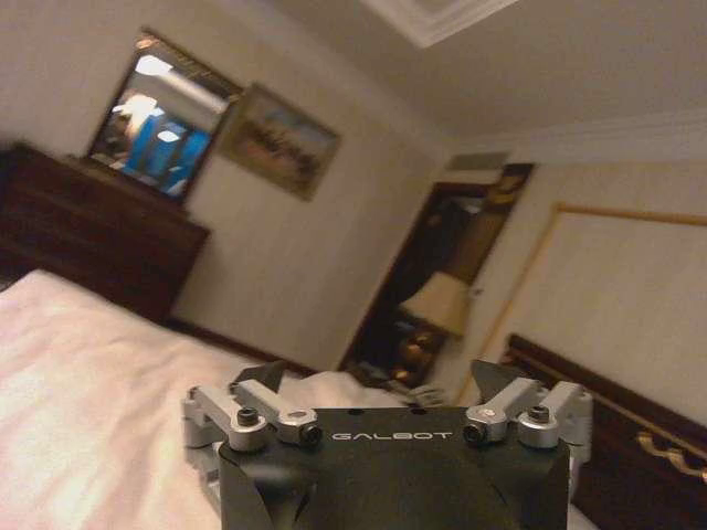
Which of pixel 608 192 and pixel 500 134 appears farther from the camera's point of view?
pixel 500 134

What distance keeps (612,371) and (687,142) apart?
1125mm

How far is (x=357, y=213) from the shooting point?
365.9 centimetres

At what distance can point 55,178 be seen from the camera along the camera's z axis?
2468 millimetres

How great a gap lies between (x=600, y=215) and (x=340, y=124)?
203.5cm

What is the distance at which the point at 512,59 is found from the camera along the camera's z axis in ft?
7.529

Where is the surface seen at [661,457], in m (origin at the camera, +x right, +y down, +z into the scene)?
(1.081, 0.661, 1.513)

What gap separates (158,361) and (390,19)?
222.7cm

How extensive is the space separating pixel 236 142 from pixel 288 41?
83.5 cm

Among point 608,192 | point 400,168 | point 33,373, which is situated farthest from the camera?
point 400,168

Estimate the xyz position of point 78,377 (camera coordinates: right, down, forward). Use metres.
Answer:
(-0.621, 0.243, 0.977)

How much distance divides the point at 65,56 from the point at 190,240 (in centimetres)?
138.3

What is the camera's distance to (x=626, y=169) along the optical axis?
2207mm

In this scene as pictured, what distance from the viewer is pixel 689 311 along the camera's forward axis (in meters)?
1.680

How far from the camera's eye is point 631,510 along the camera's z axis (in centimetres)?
152.8

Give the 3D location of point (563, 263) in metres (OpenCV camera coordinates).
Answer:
(1.110, -0.035, 2.288)

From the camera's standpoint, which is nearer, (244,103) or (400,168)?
(244,103)

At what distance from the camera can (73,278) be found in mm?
2612

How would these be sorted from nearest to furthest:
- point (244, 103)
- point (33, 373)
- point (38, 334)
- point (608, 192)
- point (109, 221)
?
point (33, 373) < point (38, 334) < point (608, 192) < point (109, 221) < point (244, 103)

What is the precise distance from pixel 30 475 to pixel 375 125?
130.36 inches

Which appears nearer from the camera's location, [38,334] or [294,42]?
[38,334]

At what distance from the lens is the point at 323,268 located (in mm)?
3661

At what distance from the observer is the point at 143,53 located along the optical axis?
9.307 feet
